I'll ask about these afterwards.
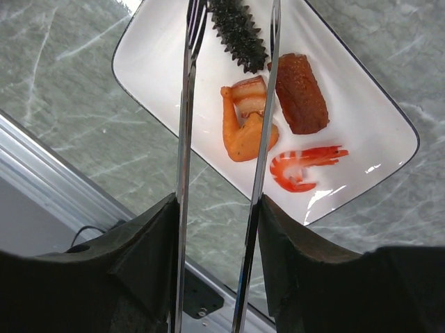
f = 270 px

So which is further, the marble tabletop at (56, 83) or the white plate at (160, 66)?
the marble tabletop
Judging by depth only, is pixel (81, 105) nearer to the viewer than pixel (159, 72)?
nope
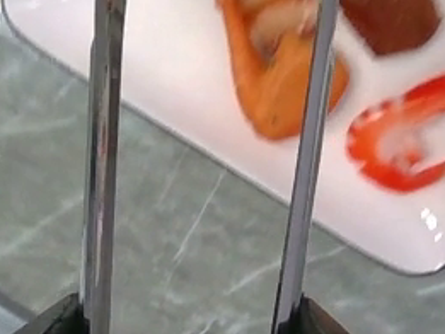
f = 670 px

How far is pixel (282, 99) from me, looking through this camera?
30.5 cm
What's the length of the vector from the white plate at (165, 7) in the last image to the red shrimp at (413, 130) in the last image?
12.8 cm
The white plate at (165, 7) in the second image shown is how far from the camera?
32.1 cm
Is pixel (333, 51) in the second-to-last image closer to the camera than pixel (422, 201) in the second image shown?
yep
